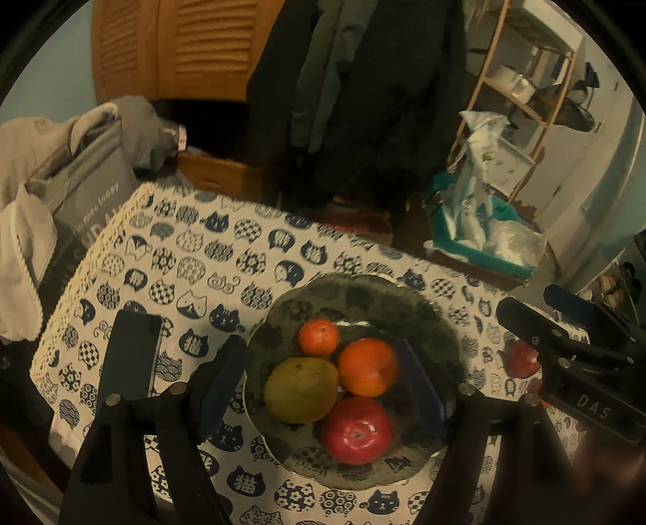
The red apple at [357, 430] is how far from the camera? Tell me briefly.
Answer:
Close to 7.3 inches.
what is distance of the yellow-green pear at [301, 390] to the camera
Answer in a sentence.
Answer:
Its depth is about 8.0 inches.
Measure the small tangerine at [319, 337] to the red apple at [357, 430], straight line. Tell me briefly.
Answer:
About 4.2 inches.
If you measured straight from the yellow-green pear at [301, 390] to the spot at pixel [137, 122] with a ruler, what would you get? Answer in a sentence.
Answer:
I'd say 27.4 inches.
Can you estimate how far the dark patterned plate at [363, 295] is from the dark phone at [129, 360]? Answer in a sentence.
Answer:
I'd say 12.4 inches.
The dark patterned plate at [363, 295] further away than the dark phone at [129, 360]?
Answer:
yes
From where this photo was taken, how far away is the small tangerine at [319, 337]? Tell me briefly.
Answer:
Somewhere near 10.1 inches.
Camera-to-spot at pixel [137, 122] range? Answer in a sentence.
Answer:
I'd estimate 16.2 inches.
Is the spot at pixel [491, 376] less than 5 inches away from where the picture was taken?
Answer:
no
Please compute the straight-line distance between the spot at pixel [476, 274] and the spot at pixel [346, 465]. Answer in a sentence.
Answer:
I get 20.3 inches.
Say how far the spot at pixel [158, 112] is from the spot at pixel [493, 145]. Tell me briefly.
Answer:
roughly 39.2 inches
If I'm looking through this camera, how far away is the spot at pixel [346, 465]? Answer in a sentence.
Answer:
It's about 8.2 inches away.
